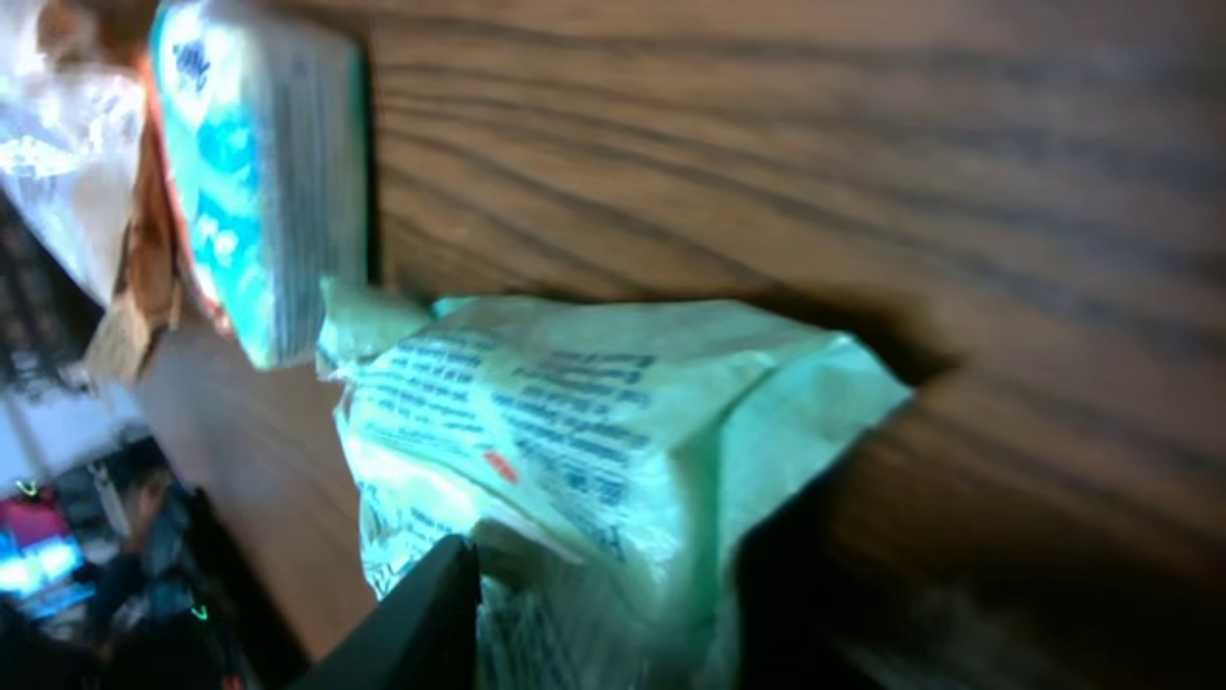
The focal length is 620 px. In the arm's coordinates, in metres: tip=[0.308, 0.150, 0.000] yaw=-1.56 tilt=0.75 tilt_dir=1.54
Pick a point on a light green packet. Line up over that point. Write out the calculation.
Light green packet: at (589, 434)
Spot straight below the gripper: (606, 569)
Error right in the image: about 0.007 m, after correcting for the viewing angle (in raw pixels, the point is left of the landing spot)
Error up in the image: about 0.032 m
Image right, in the arm's axes = (cos(yaw), sin(yaw)) = (cos(-1.56), sin(-1.56)) = (0.011, -1.000)
Image up, in the arm's axes = (-sin(yaw), cos(yaw)) = (1.000, 0.011)
Move = error right * image right + error up * image up = 0.007 * (0.011, -1.000) + 0.032 * (1.000, 0.011) = (0.032, -0.007) m
Goal = tip + move = (0.308, 0.150) + (0.032, -0.007) = (0.340, 0.143) m
Length of the move = sqrt(0.032^2 + (-0.007)^2) = 0.033 m
Lined up to begin with (within 0.02 m)? 0.033 >= 0.02, so no
